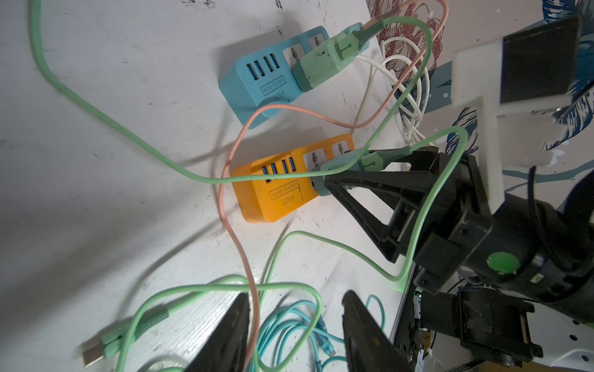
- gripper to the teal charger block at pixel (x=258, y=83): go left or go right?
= left
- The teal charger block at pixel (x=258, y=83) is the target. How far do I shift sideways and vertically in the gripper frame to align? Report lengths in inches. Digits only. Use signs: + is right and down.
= [-1.2, -3.1]
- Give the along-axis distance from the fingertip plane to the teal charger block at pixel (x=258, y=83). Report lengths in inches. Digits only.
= 5.1
